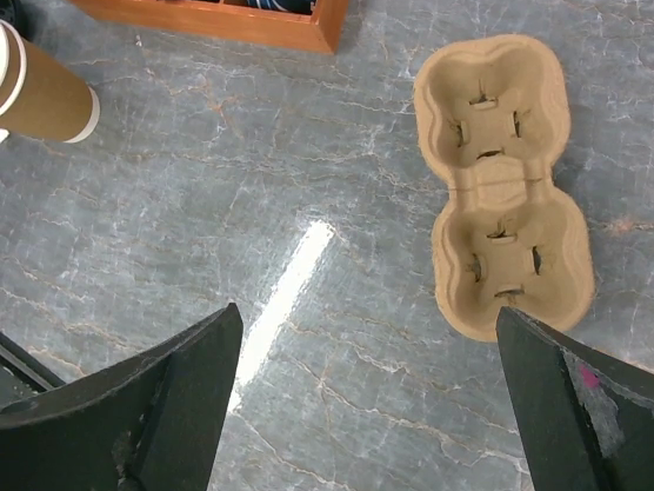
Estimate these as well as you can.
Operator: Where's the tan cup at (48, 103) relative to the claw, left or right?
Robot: left
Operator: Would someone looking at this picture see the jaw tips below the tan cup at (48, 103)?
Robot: yes
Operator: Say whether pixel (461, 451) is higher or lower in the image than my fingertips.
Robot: lower
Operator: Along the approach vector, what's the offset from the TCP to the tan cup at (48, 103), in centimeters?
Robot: 26.0 centimeters
